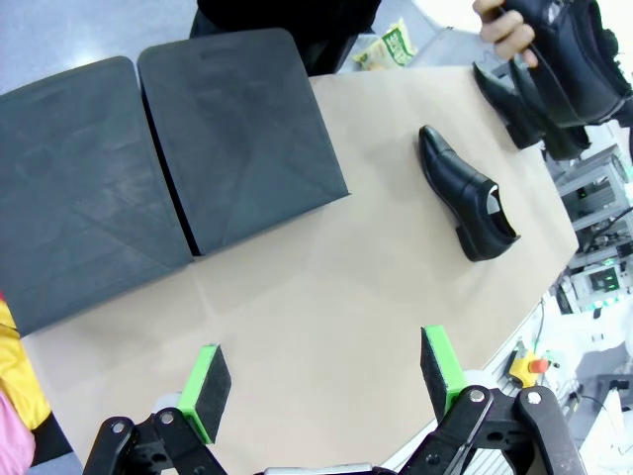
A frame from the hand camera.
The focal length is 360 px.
> Compute the depth of the stand located at [149, 168] in camera coordinates.
A. 675 mm
B. 175 mm
C. 344 mm
C. 344 mm
> Which is nearest the camera out of the surface at [329, 221] and the surface at [62, 79]?
A. the surface at [329, 221]
B. the surface at [62, 79]
B. the surface at [62, 79]
> Compared to the surface at [245, 201], how much farther from the lens is the surface at [321, 274]?
A. 95 mm
B. 65 mm
C. 44 mm
D. 30 mm
A. 95 mm
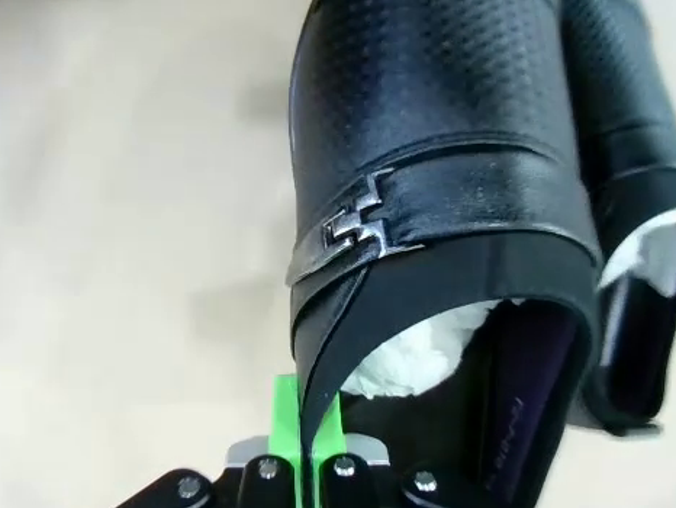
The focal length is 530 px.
> Compute the depth of the shoe located at [438, 103] in camera coordinates.
A. 74 mm
B. 356 mm
C. 211 mm
D. 125 mm
D. 125 mm
> Which is nearest the camera out of the surface at [570, 158] and the surface at [543, 259]?
A. the surface at [570, 158]
B. the surface at [543, 259]
B. the surface at [543, 259]
> Compared to the surface at [565, 122], how much farther from the lens is the surface at [45, 488]?
A. 52 mm
B. 73 mm
C. 147 mm
D. 104 mm
C. 147 mm
